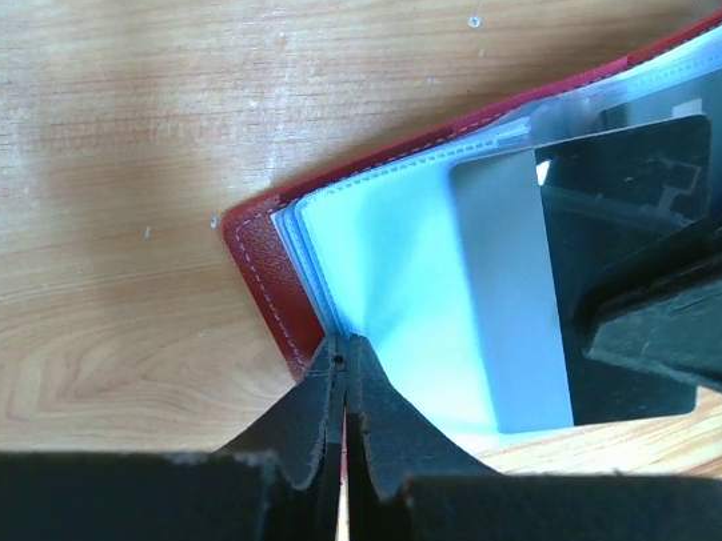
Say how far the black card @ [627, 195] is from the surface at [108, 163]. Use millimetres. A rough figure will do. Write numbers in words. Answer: one hundred fourteen millimetres
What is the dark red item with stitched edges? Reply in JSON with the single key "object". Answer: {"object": "card holder"}
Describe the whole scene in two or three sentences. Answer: A dark red card holder with stitched edges and clear plastic sleeves lies at an angle on a light wooden surface. A black card with a pale grey band is on the right, partly covered by a dark gripper finger. More dark gripper parts fill the bottom of the view.
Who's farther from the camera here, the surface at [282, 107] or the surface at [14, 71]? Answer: the surface at [282, 107]
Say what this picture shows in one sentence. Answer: A dark red card holder with clear plastic sleeves lies open on a wooden surface, with a black and grey card on it and dark gripper parts in view.
